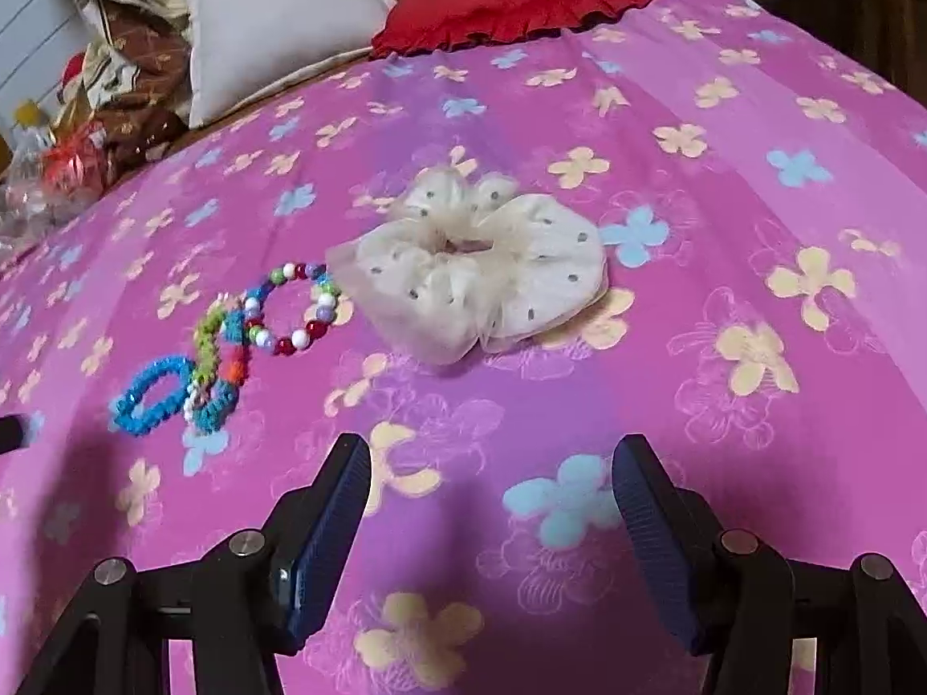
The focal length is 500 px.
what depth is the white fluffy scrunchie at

20.7 cm

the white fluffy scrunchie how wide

9.8 cm

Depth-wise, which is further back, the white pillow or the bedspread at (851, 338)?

the white pillow

